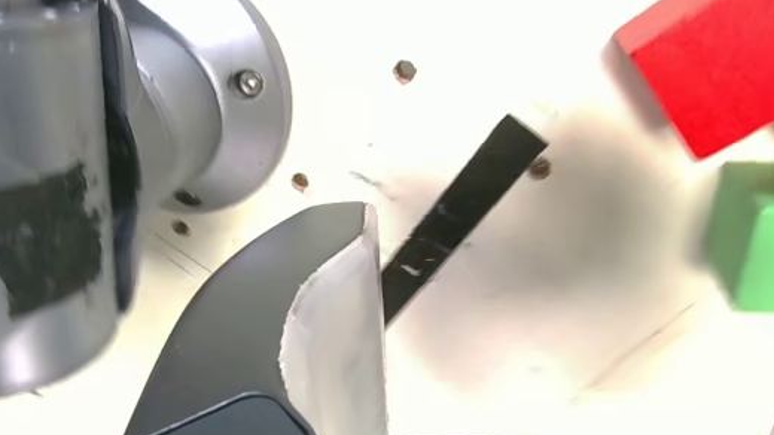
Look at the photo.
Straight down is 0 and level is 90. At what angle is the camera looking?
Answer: 29°
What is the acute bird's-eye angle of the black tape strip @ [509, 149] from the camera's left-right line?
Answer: 57°
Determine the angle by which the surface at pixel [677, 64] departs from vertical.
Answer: 87°
